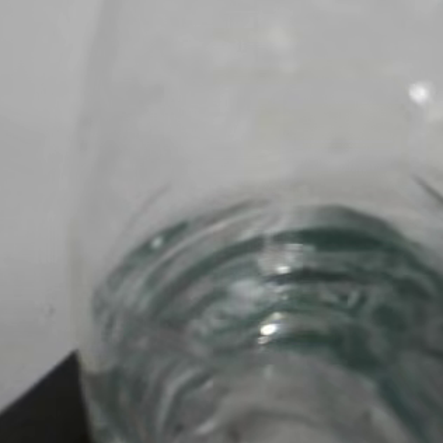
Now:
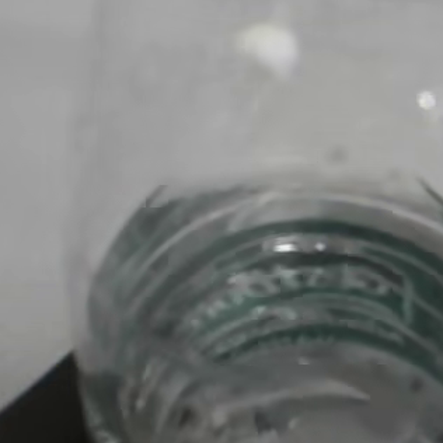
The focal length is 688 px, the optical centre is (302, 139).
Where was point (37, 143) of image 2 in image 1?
[14, 111]
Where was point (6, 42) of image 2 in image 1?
out of view
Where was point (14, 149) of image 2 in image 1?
out of view
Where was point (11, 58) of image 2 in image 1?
out of view
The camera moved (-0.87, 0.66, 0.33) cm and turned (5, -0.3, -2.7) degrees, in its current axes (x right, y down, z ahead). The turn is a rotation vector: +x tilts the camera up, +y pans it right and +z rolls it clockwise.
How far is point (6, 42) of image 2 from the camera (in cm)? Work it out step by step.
In image 1: out of view, so can't triangulate
Depth ≈ 38.6 cm
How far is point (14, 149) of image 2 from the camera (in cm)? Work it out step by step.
In image 1: out of view, so can't triangulate
Depth ≈ 29.1 cm
